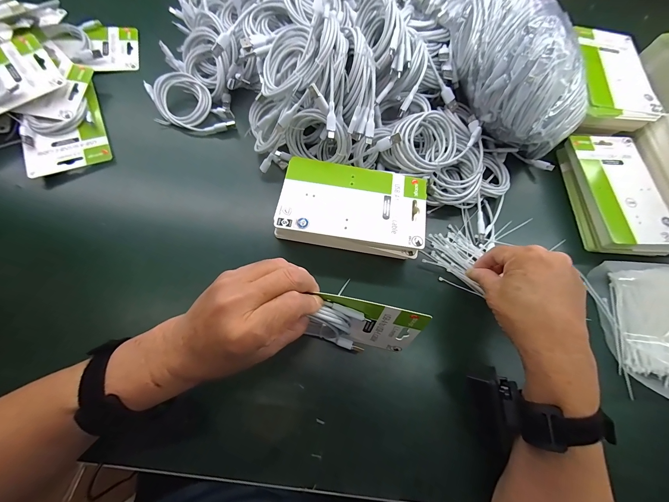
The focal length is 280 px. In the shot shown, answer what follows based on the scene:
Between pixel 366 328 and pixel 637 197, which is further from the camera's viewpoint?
pixel 637 197

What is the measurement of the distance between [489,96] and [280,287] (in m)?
0.361

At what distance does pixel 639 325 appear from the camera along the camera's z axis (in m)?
0.347

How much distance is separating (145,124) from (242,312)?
0.396 meters

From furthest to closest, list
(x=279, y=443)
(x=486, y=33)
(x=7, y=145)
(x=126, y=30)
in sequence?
(x=126, y=30) → (x=7, y=145) → (x=486, y=33) → (x=279, y=443)

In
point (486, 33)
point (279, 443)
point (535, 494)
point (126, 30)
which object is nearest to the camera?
point (535, 494)

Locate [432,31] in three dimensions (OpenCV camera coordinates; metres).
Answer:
(0.140, -0.314, 0.406)

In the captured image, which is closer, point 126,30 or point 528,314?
point 528,314

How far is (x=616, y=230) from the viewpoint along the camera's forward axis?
38.7 centimetres

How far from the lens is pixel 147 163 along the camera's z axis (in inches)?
17.31

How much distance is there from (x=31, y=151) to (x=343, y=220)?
0.439 metres

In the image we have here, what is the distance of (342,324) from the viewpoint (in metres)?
0.267

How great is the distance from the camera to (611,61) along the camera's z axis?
1.468ft

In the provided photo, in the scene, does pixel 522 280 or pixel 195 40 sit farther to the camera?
pixel 195 40

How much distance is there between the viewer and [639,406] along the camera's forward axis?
14.73 inches

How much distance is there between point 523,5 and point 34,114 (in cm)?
64.5

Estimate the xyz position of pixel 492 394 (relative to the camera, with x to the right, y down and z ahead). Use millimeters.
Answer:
(152, 139, 274)

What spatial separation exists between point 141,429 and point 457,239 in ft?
1.344

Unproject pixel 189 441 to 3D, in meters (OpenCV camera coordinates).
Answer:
(-0.146, 0.191, 0.285)

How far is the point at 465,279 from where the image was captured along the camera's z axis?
0.366 meters

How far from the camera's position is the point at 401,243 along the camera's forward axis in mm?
337

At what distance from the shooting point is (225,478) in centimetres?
28.5

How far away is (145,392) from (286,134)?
1.054ft
